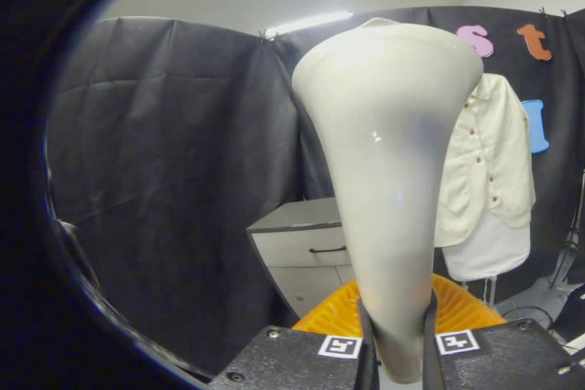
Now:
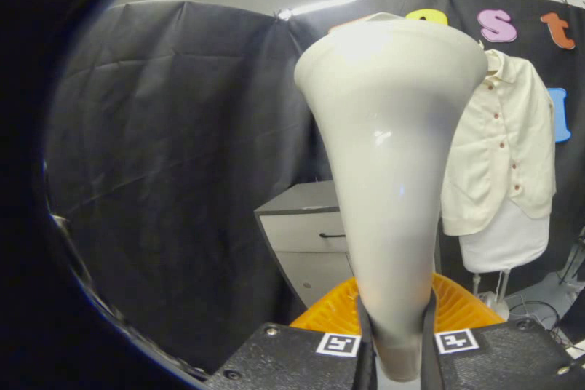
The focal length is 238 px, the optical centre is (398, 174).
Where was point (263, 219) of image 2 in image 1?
[255, 236]
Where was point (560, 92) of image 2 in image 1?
[537, 104]
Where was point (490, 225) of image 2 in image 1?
[472, 236]
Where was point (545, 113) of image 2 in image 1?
[519, 126]
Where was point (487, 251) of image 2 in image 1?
[471, 260]
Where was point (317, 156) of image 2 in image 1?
[305, 176]
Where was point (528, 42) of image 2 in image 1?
[505, 56]
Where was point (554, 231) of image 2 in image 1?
[536, 238]
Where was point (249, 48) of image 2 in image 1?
[237, 70]
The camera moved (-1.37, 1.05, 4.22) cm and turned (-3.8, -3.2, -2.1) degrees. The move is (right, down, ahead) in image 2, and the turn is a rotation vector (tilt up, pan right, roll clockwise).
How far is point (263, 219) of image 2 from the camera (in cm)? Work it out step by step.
In image 1: (255, 236)
Lens distortion: too large to triangulate
Estimated depth ≈ 53.6 cm
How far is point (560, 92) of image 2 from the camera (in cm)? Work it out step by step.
In image 1: (537, 104)
Lens distortion: too large to triangulate
Estimated depth ≈ 88.7 cm
